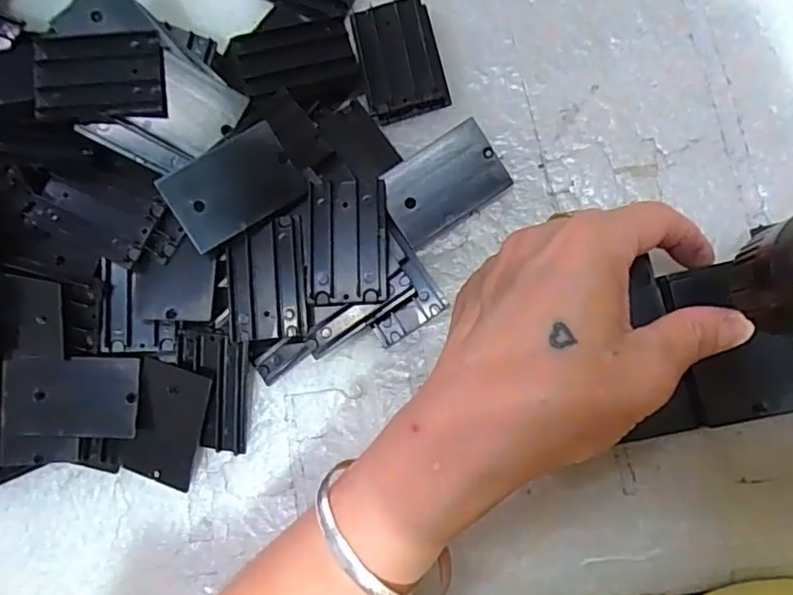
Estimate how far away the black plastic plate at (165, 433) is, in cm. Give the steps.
Edge pixels: (179, 367), (150, 478)
True size ≈ 5.3 cm
Apparent size = √((179 - 150)² + (478 - 367)²) = 115 px
Focal length ≈ 580 px
Distance = focal length × true size / apparent size = 580 × 5.3 / 115 = 26.7 cm
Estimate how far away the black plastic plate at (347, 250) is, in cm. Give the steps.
Edge pixels: (346, 180), (346, 305)
True size ≈ 5.6 cm
Apparent size = 305 - 180 = 125 px
Distance = focal length × true size / apparent size = 580 × 5.6 / 125 = 26.0 cm
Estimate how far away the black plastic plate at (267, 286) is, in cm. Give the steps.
Edge pixels: (272, 219), (278, 339)
True size ≈ 5.4 cm
Apparent size = √((278 - 272)² + (339 - 219)²) = 120 px
Distance = focal length × true size / apparent size = 580 × 5.4 / 120 = 26.1 cm
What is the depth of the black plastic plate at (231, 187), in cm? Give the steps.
Edge pixels: (176, 218), (285, 155)
True size ≈ 5.5 cm
Apparent size = √((285 - 176)² + (218 - 155)²) = 126 px
Distance = focal length × true size / apparent size = 580 × 5.5 / 126 = 25.3 cm
